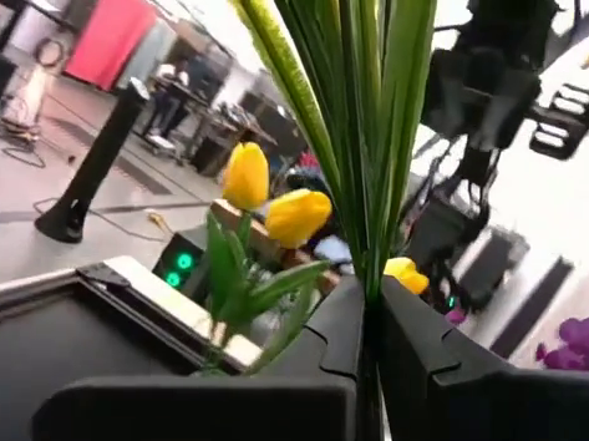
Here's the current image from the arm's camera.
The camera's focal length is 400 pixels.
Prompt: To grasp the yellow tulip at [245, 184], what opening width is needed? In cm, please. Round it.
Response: Approx. 3 cm

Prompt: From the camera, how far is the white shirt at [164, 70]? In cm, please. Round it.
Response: Approx. 526 cm

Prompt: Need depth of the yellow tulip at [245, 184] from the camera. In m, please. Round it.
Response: Approx. 0.30 m

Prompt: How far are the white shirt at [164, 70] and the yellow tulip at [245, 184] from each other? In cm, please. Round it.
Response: Approx. 577 cm

